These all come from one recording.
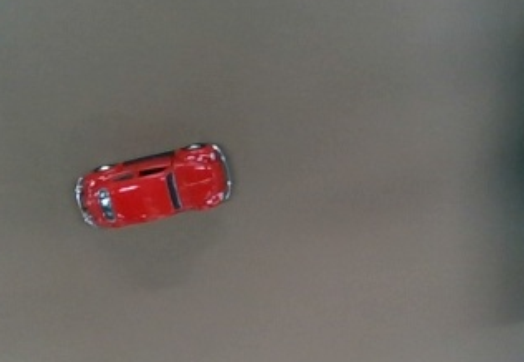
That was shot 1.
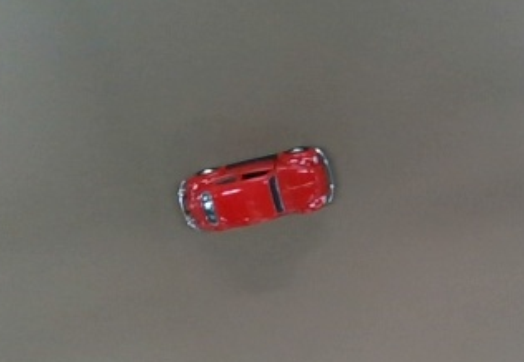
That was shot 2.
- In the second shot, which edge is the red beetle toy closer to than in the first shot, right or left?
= right
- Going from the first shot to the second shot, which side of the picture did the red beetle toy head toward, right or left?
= right
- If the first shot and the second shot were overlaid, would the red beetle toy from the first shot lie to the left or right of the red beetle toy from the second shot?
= left
